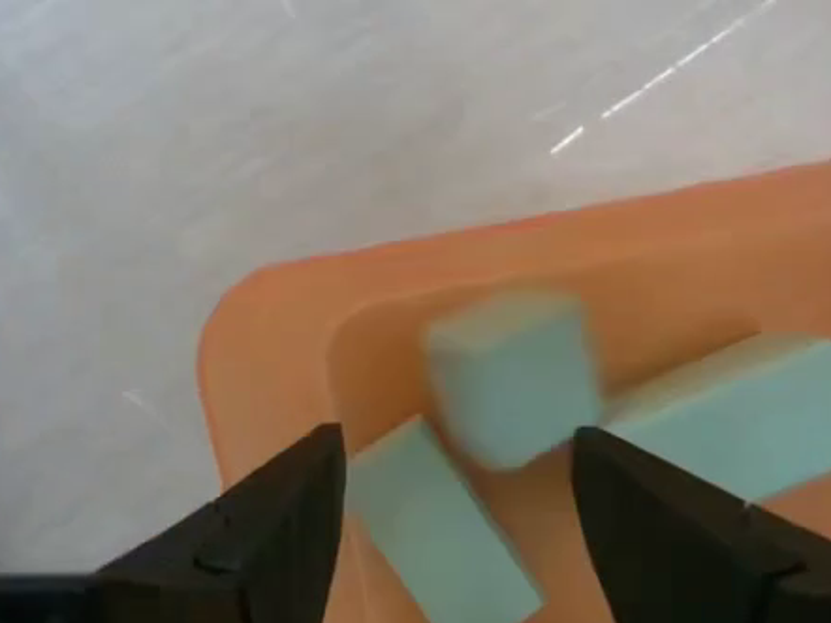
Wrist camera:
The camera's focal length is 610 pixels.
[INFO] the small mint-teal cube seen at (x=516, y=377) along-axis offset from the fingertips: 3.3 centimeters
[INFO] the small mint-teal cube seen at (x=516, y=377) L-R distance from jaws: 1.5 centimeters to the right
